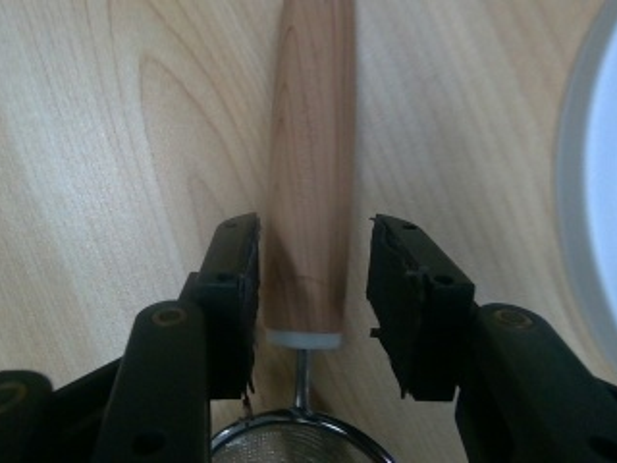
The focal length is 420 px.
How far away from the viewer does the handle at (309, 174) sit, in inches? Answer: I'd say 4.3 inches.
Depth estimate for the spot at (423, 311), please. Give it in inches. Answer: About 2.9 inches from the camera.
The spot at (270, 60): more than 2 inches from the lens or not? True or false? Answer: true
